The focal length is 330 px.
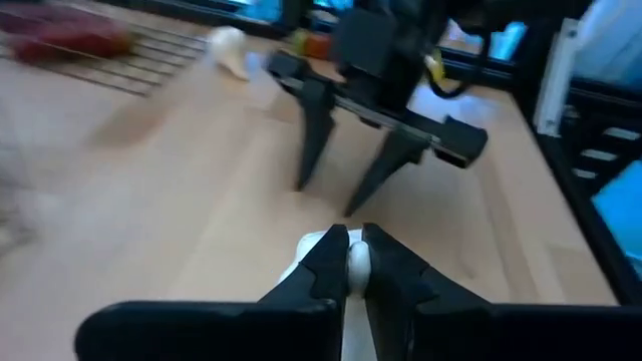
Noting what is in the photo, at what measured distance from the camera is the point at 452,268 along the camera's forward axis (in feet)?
0.85

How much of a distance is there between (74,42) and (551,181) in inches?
22.32

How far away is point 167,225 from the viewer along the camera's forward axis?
246mm

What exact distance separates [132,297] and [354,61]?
208 millimetres

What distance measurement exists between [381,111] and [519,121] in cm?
30.4

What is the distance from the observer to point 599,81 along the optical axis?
49.5cm

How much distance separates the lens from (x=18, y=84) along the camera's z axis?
33.8 centimetres

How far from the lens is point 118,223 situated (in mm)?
241

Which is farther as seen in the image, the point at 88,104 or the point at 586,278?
the point at 88,104

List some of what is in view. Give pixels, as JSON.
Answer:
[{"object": "white bulb", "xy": [356, 262]}]

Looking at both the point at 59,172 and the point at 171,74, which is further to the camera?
the point at 171,74

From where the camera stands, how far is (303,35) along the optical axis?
48.5cm

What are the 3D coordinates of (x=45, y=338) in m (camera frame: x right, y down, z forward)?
(-0.159, 0.089, 0.183)

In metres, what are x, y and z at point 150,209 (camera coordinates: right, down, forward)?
(-0.136, 0.021, 0.254)

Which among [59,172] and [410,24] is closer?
[410,24]

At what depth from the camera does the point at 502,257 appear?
274 millimetres

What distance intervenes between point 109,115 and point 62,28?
0.15 meters

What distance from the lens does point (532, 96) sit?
1.565 feet
